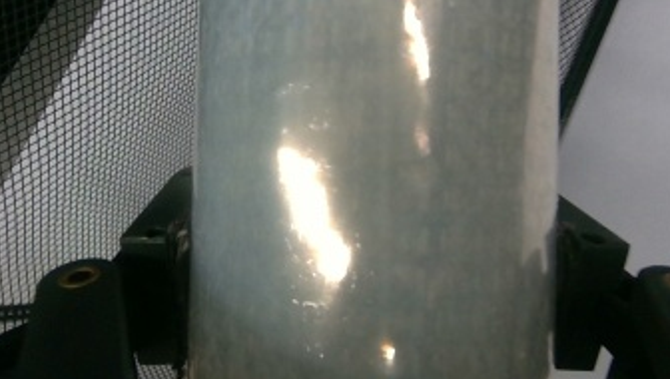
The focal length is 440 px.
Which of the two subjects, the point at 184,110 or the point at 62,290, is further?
the point at 184,110

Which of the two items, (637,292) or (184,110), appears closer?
(637,292)

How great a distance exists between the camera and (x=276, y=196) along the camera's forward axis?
0.060 metres

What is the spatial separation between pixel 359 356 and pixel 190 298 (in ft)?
0.102

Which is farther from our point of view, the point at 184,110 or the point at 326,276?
the point at 184,110

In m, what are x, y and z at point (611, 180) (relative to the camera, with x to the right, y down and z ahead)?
(0.132, -0.005, 0.215)

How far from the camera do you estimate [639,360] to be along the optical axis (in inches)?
2.61

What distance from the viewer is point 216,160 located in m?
0.067

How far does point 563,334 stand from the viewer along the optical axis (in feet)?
0.252

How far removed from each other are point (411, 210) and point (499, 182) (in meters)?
0.014

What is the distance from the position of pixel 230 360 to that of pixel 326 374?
0.61 inches

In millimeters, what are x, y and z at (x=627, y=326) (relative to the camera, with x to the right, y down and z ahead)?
(45, 21, 70)

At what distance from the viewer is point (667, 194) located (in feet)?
0.687

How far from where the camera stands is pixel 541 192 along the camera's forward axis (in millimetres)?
69

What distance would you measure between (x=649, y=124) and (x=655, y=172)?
0.93 inches

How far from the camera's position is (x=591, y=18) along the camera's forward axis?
7.11 inches

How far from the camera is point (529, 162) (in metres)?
0.065

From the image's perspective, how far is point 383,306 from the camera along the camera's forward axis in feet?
0.193

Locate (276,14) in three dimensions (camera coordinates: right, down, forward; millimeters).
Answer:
(-8, -25, 60)

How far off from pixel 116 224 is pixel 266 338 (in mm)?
251
